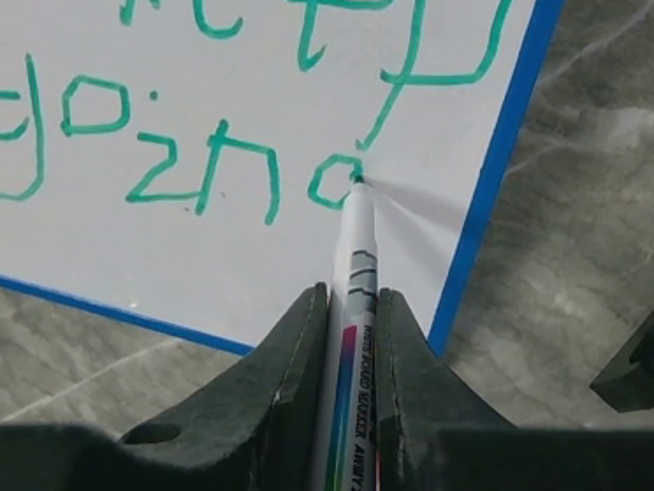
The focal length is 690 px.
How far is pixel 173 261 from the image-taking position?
235mm

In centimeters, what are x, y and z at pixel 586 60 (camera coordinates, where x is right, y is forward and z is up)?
(8.3, 21.5, 5.9)

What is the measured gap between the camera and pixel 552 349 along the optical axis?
0.229 m

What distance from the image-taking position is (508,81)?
167mm

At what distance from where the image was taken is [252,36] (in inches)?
7.01

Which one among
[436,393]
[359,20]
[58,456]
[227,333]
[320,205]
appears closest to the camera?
[58,456]

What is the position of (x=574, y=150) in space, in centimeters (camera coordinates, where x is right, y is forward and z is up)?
(8.1, 21.9, 3.1)

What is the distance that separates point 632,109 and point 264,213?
120 millimetres

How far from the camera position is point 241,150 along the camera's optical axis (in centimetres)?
20.1

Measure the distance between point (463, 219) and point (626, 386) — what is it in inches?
2.78

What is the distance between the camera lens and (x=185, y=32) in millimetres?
182

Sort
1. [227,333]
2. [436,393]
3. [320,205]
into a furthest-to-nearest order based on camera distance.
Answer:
[227,333], [320,205], [436,393]

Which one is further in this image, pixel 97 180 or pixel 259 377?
pixel 97 180

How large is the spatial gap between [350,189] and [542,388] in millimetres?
100

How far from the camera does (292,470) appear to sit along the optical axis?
8.7 centimetres

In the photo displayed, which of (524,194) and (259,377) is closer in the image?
(259,377)

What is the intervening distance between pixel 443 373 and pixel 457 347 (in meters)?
0.146

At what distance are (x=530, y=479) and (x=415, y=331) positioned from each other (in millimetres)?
84

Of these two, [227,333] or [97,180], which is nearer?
[97,180]

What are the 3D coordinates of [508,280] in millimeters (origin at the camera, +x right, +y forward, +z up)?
(62, 231, -12)

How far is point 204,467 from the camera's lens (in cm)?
4.6

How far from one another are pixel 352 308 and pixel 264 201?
8.3cm

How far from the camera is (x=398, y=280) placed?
215 millimetres
